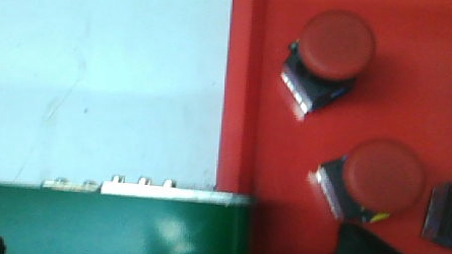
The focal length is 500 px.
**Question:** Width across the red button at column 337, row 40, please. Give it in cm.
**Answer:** 3.7 cm.

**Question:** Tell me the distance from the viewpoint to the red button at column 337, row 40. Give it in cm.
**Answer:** 25.6 cm.

